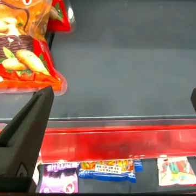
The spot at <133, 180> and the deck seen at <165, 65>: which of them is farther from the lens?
spot at <133, 180>

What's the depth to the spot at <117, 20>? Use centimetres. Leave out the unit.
31.5

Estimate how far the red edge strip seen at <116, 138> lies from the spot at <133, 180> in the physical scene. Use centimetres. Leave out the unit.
37.2

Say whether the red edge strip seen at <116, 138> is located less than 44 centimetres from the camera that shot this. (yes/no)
yes

